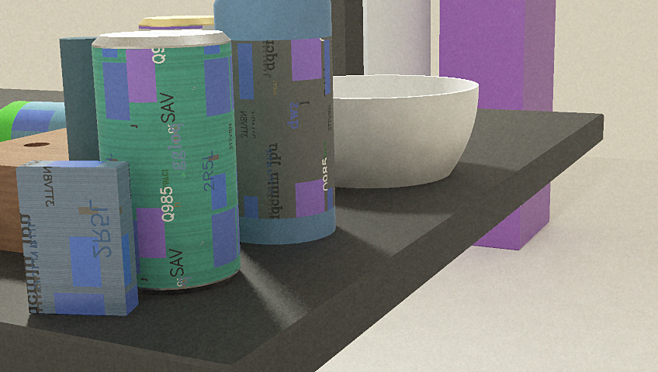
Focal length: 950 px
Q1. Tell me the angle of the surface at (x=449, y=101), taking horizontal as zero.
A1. 88°

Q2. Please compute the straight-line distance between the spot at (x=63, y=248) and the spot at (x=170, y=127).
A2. 7 cm

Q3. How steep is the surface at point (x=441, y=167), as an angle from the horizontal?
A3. 61°

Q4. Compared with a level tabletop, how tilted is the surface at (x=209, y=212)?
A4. 90°

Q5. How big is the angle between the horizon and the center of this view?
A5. 12°

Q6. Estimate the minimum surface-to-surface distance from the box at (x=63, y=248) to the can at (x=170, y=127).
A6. 1 cm

